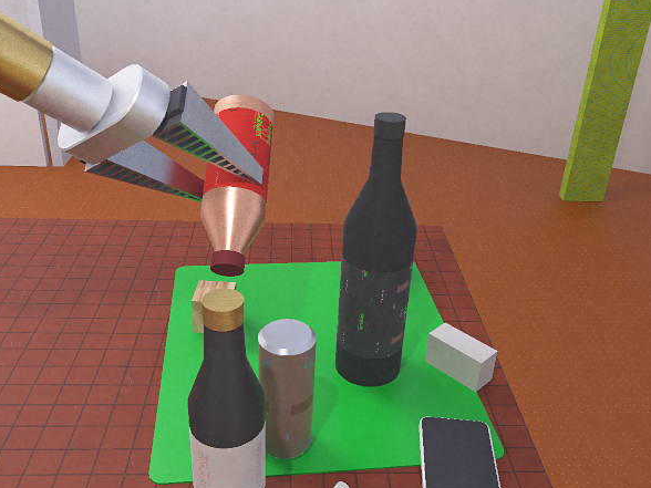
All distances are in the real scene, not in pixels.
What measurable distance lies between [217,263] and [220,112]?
6.07 inches

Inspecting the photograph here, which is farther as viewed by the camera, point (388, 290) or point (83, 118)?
point (388, 290)

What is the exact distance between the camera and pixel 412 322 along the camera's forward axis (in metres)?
0.855

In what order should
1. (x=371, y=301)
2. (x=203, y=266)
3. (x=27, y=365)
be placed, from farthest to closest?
(x=203, y=266) > (x=27, y=365) > (x=371, y=301)

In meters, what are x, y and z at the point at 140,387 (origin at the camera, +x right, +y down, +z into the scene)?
(-0.203, 0.158, 0.730)

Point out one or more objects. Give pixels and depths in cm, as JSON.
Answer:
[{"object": "can", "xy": [287, 386], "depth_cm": 59.8}, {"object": "bottle", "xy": [234, 194], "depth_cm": 59.1}]

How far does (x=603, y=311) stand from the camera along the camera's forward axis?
2174 mm

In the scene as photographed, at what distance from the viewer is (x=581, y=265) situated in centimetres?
243.6

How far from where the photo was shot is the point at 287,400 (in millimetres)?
606

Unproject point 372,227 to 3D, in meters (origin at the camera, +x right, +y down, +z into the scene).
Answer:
(0.046, -0.016, 0.654)

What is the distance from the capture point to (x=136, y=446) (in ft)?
2.155

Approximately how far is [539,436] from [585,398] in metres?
0.220

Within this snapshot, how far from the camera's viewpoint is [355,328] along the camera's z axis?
711 mm

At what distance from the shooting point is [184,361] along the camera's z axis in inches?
30.28

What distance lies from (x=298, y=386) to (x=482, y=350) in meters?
0.246

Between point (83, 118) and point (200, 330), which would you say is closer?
point (83, 118)

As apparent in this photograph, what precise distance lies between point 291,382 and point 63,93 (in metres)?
0.306

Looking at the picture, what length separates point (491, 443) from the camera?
666 millimetres
